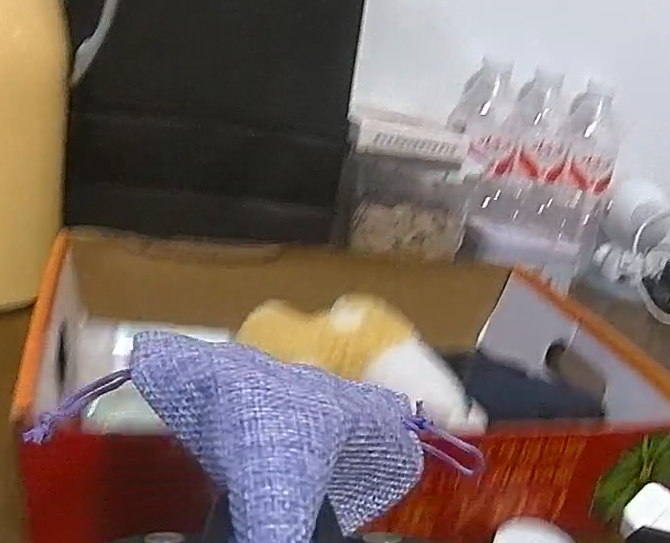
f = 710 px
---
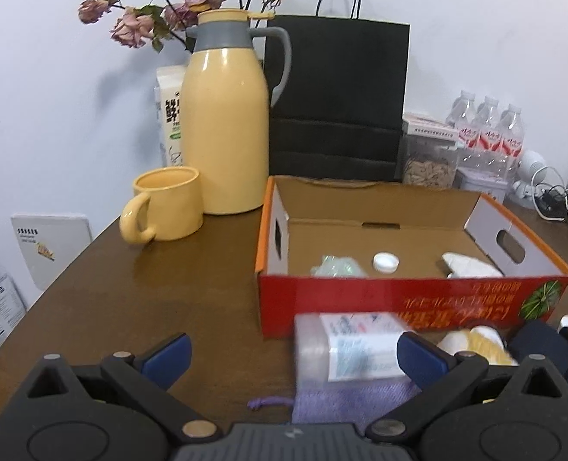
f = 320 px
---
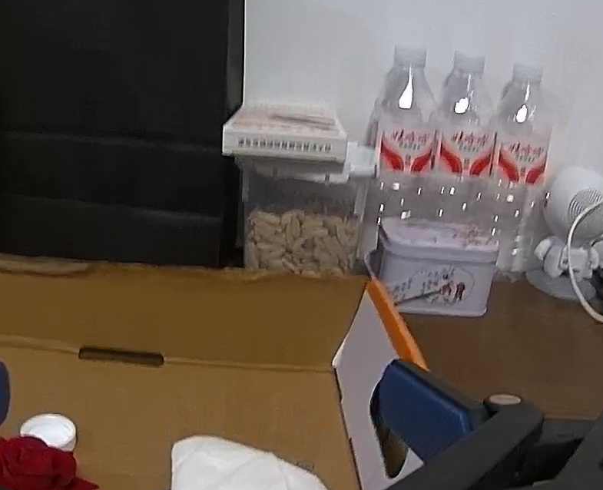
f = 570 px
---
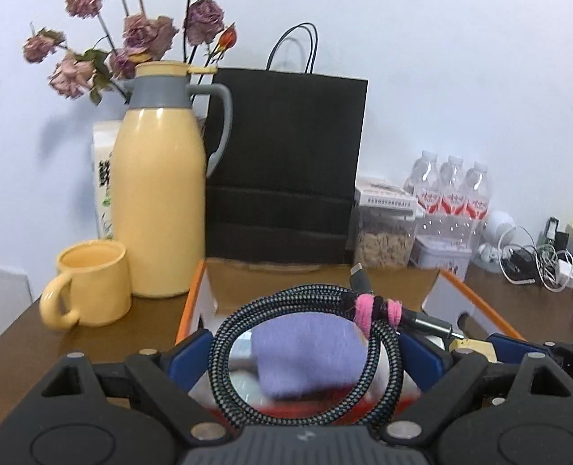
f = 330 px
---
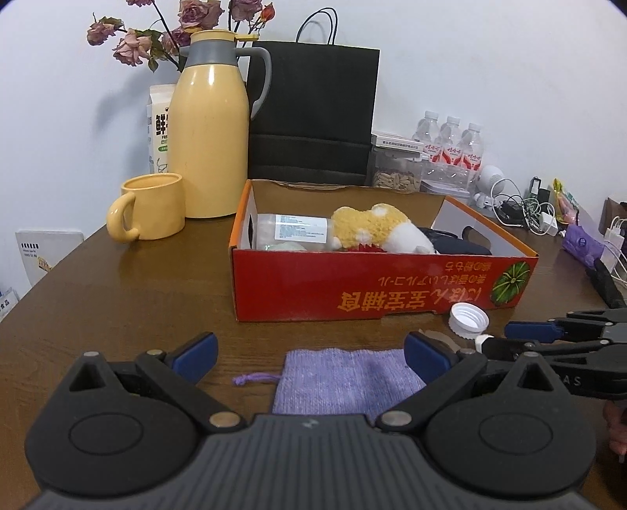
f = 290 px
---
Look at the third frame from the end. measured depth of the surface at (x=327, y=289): 36.5 centimeters
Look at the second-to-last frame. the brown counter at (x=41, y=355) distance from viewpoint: 27.9 centimeters
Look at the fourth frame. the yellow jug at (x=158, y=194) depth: 39.1 centimeters
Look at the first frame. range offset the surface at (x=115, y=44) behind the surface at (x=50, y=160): 8.6 centimeters
